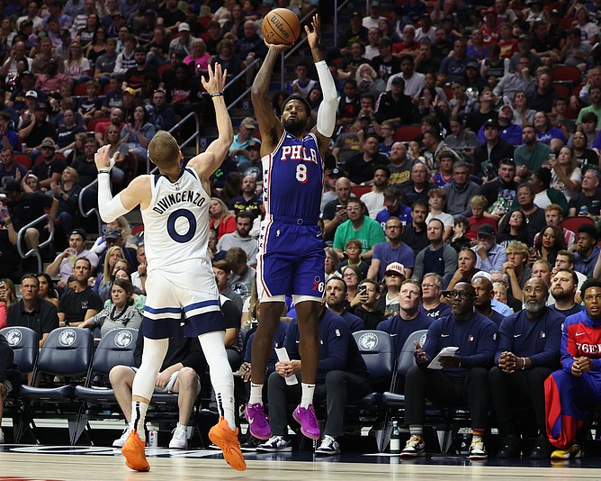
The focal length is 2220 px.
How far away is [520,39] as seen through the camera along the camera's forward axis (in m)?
30.7

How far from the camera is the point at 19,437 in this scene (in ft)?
65.4

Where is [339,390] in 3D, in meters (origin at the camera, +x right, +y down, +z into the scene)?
(0.30, 1.14, 16.90)

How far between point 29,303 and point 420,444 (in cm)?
720

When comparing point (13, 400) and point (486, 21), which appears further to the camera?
point (486, 21)

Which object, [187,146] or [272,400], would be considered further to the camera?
[187,146]

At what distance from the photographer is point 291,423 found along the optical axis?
18.1m

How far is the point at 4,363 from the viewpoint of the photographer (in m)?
19.5

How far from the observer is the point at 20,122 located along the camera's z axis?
35571 millimetres

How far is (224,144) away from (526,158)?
1311cm

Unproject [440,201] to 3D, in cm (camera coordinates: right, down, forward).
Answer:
(152, -43, 2419)

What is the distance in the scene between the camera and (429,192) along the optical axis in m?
24.4

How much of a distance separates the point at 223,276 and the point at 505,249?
3.02m

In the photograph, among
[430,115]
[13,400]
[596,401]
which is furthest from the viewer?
[430,115]

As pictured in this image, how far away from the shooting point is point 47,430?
2070cm

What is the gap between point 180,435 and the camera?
58.3ft

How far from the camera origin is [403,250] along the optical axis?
911 inches

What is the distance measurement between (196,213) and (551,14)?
60.2 feet

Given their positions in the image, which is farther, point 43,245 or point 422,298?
point 43,245

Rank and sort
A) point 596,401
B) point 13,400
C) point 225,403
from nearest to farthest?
point 225,403 → point 596,401 → point 13,400

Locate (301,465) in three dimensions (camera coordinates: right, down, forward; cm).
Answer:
(1, 149, 1470)

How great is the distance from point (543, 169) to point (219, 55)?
1014 cm

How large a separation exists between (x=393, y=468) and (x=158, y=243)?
7.10 ft
